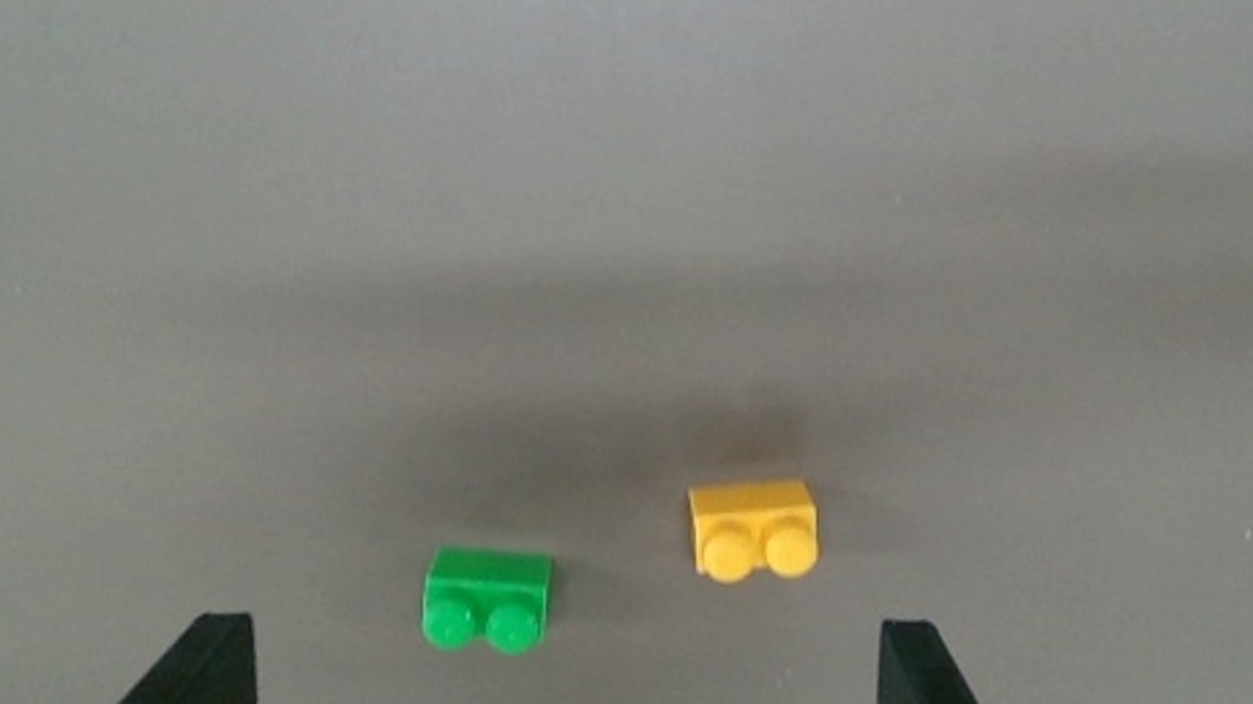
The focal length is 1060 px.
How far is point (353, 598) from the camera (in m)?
0.58
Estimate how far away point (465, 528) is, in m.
0.57
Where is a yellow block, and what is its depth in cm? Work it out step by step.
Pixel: (749, 525)
Opposite edges: (695, 536), (815, 525)
Span in pixels = √((815 − 695)² + (536 − 525)²) = 121 px
True span ≈ 6.1 cm
Depth = focal length × true span ÷ span in pixels = 1060 × 6.1 ÷ 121 = 53.4 cm
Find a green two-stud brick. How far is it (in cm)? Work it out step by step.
Pixel: (481, 593)
Opposite edges: (424, 596), (546, 606)
Span in pixels = √((546 − 424)² + (606 − 596)²) = 122 px
True span ≈ 6.2 cm
Depth = focal length × true span ÷ span in pixels = 1060 × 6.2 ÷ 122 = 53.9 cm
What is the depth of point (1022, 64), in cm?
53.7
